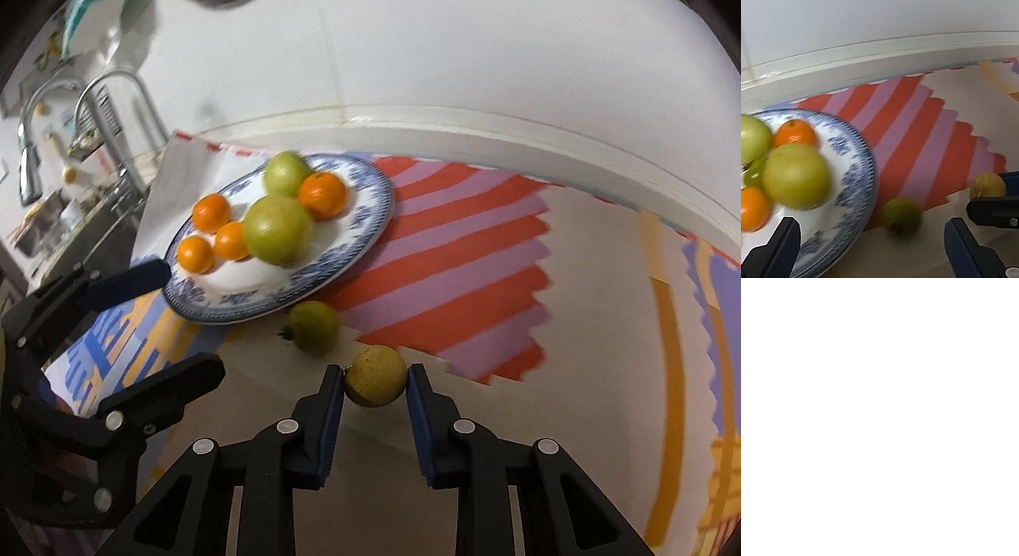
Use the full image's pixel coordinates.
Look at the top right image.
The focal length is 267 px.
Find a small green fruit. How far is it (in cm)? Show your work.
Pixel: (902, 217)
Endpoints: (892, 235), (910, 199)
Apparent size = √((910 - 892)² + (235 - 199)²) = 40 px
Real size ≈ 2.6 cm
Distance = focal length · real size / apparent size = 267 · 2.6 / 40 = 17.4 cm
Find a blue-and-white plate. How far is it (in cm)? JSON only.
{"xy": [849, 158], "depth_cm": 22.4}
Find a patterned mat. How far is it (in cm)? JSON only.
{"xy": [940, 128], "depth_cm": 26.8}
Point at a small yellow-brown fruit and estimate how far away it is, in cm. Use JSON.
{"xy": [986, 185], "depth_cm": 15.9}
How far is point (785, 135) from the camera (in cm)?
21.9
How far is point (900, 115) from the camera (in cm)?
29.0
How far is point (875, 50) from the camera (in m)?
0.320
